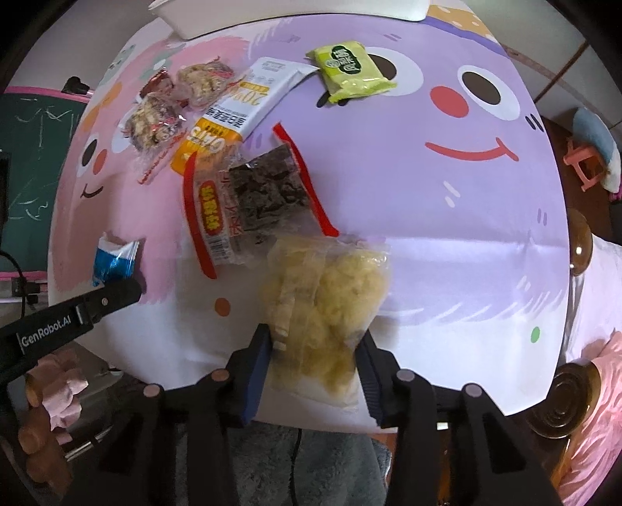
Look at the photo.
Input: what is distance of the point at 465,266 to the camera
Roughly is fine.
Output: 12 centimeters
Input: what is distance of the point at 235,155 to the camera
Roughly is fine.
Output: 13 centimeters
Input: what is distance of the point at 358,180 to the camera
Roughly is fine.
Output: 14 centimeters
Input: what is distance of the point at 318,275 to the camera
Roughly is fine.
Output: 10 centimeters
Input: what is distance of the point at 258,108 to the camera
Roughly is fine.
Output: 13 centimeters
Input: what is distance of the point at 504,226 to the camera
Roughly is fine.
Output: 12 centimeters
